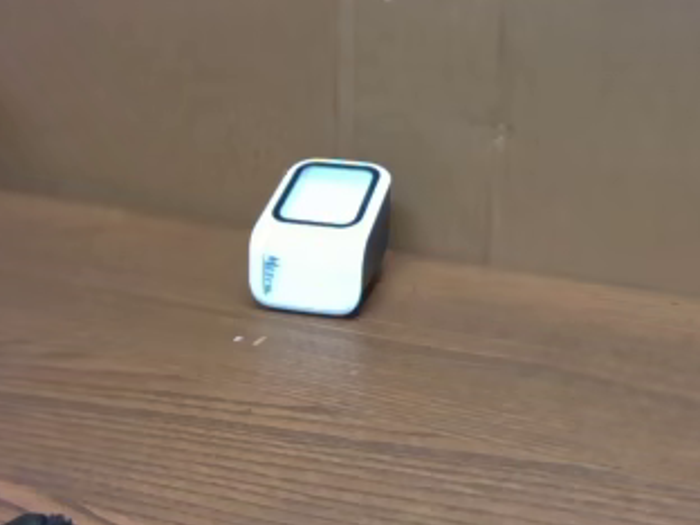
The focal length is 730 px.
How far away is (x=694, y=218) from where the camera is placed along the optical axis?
22.35 inches

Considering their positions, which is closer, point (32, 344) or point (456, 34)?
point (32, 344)

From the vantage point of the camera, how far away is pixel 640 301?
58.4 centimetres

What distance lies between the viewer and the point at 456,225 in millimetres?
659

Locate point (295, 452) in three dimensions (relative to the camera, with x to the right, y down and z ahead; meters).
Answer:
(-0.030, 0.108, 0.415)

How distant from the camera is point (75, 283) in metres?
0.628

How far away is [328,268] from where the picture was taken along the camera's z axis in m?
0.549

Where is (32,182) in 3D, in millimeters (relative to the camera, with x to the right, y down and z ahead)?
(-358, -90, 872)

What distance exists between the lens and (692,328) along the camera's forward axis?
53.7 centimetres

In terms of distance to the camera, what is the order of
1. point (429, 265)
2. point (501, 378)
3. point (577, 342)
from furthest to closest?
point (429, 265), point (577, 342), point (501, 378)

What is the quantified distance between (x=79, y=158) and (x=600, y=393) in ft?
2.021

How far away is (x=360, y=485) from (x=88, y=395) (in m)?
0.193

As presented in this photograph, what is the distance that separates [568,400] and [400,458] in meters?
0.125

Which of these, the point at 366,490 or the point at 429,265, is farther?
the point at 429,265

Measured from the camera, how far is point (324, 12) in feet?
2.104

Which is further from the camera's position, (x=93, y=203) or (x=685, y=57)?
(x=93, y=203)

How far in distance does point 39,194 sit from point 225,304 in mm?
390

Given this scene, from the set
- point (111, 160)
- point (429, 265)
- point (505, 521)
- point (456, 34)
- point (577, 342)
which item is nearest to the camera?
point (505, 521)

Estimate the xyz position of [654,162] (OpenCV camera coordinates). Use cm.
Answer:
(24.5, -8.0, 56.5)

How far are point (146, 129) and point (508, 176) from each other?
378mm

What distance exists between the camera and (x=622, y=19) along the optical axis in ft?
1.769

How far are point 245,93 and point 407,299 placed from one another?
0.864 ft

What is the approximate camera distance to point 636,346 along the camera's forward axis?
20.23 inches
